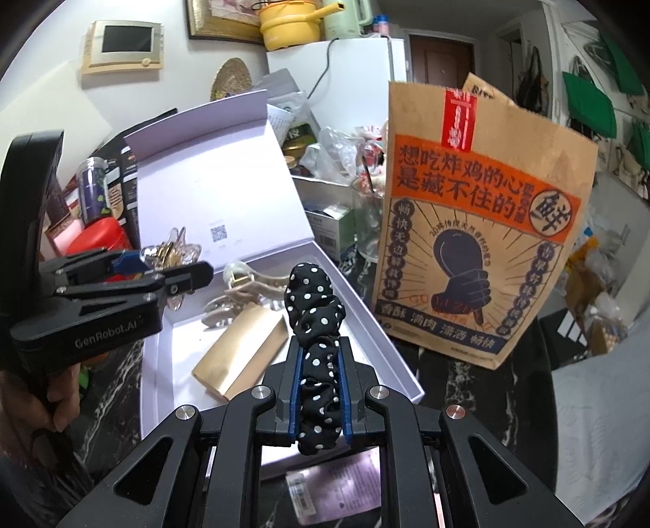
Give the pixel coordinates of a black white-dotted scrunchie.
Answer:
(315, 325)

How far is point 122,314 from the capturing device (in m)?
0.08

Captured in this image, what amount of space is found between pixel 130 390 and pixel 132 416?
0.122ft

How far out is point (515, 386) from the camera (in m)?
0.18

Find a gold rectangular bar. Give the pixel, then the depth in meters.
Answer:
[240, 362], 0.206 meters

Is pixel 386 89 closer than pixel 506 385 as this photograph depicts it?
No

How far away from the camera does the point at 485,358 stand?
7.93 inches

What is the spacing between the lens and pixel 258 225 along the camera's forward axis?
0.30 metres

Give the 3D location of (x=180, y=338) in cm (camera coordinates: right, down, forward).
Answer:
(-17.7, 7.7, 27.7)

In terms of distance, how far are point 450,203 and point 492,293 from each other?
3.17 inches

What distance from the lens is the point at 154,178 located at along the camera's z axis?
0.936 feet

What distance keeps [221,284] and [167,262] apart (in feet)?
0.46

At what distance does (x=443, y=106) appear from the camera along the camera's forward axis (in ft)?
0.36

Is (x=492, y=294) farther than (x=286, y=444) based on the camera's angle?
Yes

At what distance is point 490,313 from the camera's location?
0.17 metres

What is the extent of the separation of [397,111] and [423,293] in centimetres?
14.7

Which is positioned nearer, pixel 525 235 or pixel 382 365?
pixel 525 235

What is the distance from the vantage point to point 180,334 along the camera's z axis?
281mm

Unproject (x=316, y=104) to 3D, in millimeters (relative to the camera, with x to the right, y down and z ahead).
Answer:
(-12, -631, 759)
